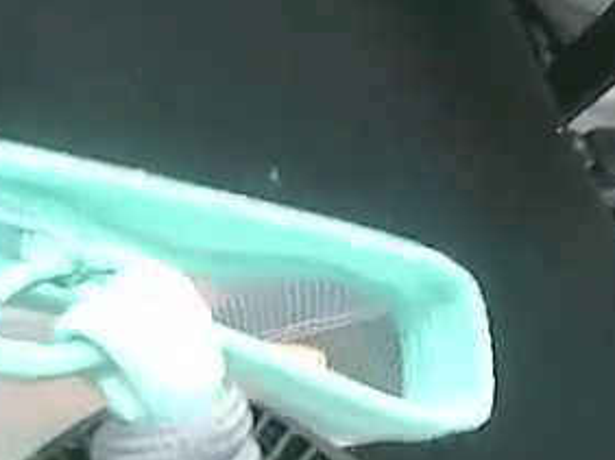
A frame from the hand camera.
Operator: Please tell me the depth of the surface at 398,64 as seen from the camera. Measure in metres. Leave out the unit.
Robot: 0.504
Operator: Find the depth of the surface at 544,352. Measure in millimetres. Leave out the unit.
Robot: 480
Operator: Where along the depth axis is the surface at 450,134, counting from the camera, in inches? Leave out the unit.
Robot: 19.8
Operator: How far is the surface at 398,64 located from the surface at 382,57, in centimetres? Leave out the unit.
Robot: 0.9
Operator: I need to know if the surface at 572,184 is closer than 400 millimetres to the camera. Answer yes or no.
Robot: No.
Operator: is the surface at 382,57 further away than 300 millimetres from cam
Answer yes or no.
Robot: Yes.
